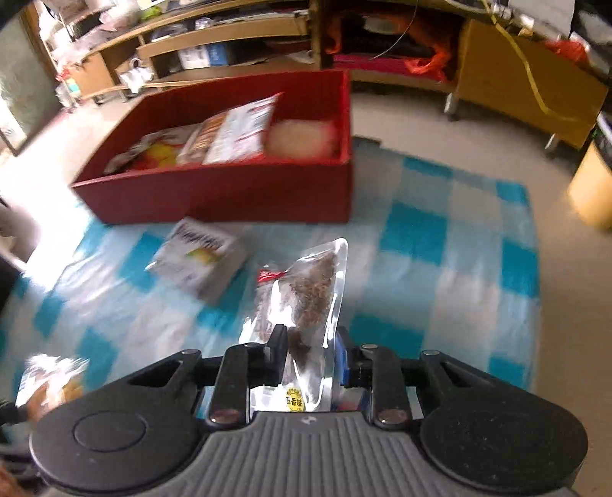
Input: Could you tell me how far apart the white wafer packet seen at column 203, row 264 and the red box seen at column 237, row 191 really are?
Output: 6.1 cm.
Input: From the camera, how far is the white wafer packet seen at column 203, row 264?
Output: 20.5 cm.
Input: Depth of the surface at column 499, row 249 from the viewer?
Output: 21.4 cm.
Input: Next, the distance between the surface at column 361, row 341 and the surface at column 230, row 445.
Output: 15.3 cm.
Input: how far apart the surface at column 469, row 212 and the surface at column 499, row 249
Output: 4.6 cm.
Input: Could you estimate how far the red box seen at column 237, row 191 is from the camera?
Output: 21.0 cm.
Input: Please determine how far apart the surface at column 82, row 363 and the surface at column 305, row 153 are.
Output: 27.9 cm.
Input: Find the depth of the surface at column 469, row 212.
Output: 23.7 cm.
